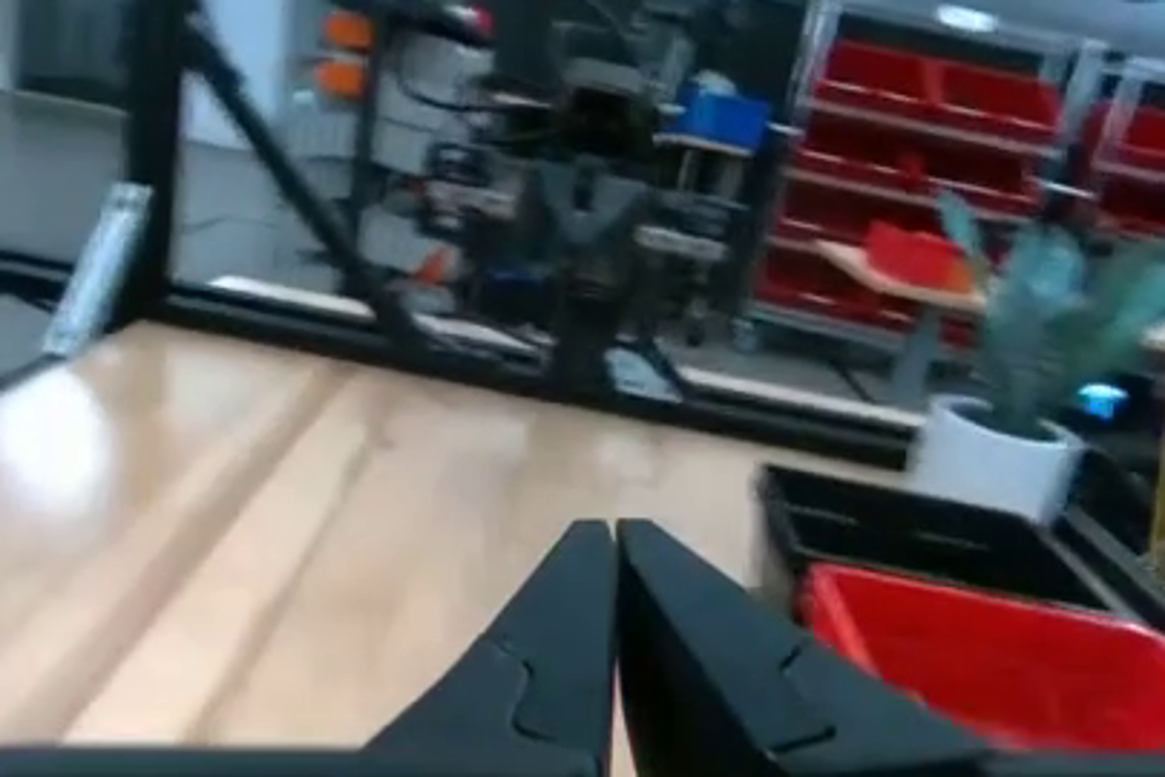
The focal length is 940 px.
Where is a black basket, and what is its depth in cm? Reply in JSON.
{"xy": [838, 522], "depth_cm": 52.2}
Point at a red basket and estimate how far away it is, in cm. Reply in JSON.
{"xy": [1062, 680], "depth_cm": 39.4}
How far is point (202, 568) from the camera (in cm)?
43.1
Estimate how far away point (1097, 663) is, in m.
0.391
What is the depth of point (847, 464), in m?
0.740
